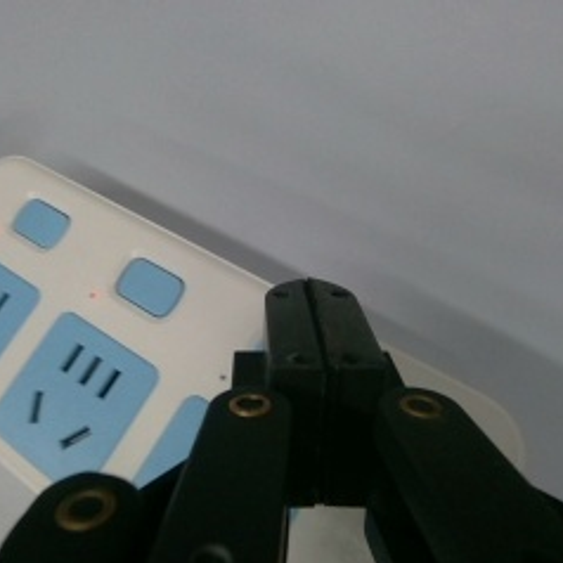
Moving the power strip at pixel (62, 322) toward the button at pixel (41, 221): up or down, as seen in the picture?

Up.

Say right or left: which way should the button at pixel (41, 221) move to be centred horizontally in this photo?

Right.

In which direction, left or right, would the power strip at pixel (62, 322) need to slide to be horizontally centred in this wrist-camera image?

Right.

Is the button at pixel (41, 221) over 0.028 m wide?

No.

